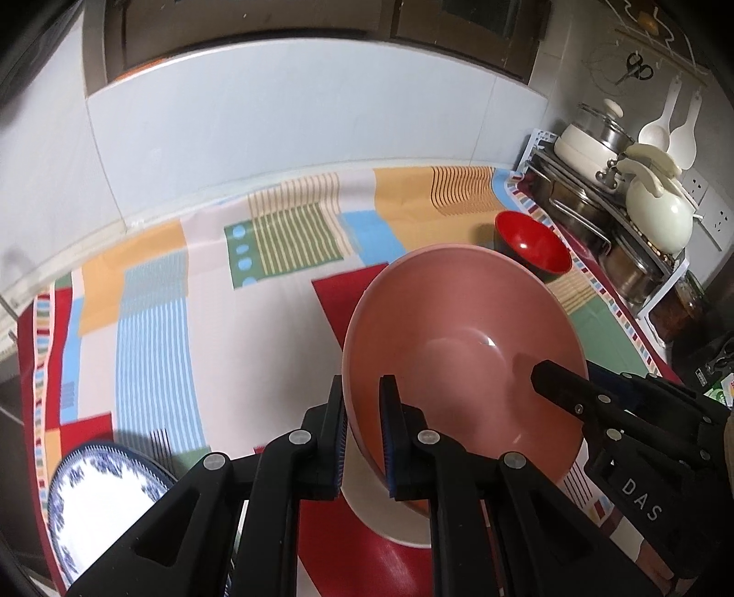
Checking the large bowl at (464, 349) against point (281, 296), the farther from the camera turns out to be point (281, 296).
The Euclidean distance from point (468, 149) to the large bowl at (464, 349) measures 44 cm.
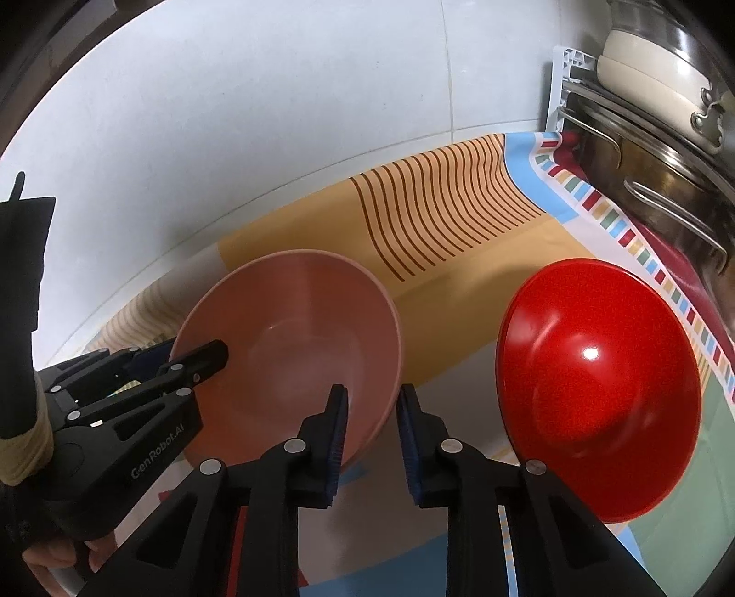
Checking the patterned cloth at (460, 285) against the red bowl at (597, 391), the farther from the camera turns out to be the patterned cloth.
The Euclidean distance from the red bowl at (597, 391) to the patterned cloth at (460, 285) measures 12 cm.
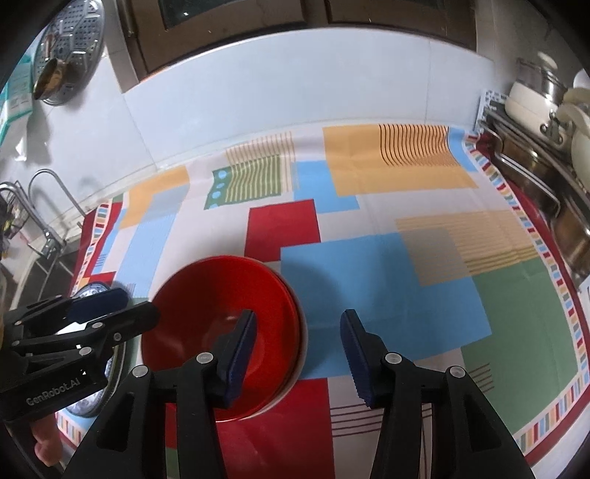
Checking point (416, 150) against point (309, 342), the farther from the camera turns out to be point (416, 150).
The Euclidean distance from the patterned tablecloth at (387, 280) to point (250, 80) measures 38 cm.
